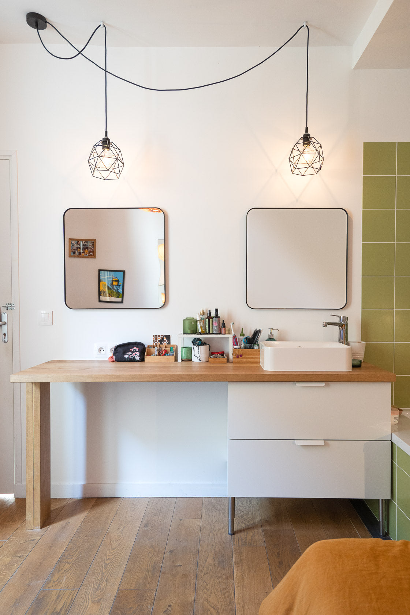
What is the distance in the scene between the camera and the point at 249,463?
1991 millimetres

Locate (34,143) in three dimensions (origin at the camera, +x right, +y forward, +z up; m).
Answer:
(-1.05, 2.44, 1.01)

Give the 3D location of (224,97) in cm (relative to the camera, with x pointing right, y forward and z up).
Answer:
(12, 243, 129)

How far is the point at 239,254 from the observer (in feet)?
8.03

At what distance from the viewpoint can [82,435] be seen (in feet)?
8.19

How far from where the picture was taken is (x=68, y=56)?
2426 millimetres

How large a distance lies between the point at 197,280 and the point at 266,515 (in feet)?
4.65

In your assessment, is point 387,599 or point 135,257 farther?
point 135,257

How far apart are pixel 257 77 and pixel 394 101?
848 mm

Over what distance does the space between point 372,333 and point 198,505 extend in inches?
57.9

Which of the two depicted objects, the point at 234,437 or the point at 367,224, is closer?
the point at 234,437

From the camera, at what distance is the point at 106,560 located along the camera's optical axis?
1.83m

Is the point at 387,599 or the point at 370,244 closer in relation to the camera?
the point at 387,599

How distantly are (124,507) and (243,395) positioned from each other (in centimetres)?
105

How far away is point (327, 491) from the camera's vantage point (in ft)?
6.50

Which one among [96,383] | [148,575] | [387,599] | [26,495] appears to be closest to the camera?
[387,599]

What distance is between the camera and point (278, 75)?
2416 millimetres

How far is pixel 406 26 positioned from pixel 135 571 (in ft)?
9.65

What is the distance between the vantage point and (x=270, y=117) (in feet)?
7.95

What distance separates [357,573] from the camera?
3.36ft

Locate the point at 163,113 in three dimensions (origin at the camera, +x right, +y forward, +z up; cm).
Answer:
(-25, 243, 119)

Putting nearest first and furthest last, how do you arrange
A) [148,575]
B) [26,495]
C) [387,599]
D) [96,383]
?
[387,599], [148,575], [26,495], [96,383]

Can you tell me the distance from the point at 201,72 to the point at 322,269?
1.41 m
